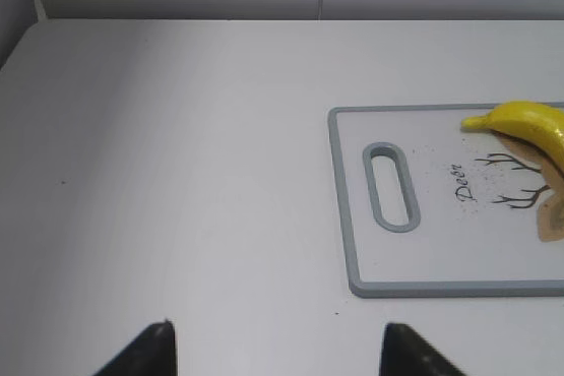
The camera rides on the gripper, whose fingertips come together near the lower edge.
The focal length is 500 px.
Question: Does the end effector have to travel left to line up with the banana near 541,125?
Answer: no

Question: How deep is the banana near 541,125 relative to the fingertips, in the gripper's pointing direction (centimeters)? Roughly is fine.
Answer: The along-axis distance from the fingertips to the banana near 541,125 works out to 36 centimeters.

